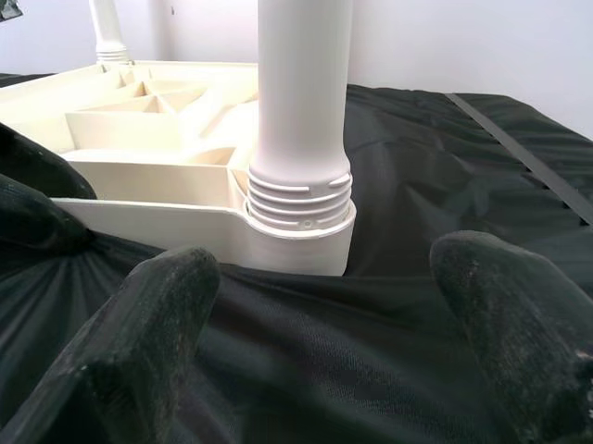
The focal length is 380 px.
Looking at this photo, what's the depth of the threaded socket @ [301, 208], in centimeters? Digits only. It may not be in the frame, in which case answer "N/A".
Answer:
14.5
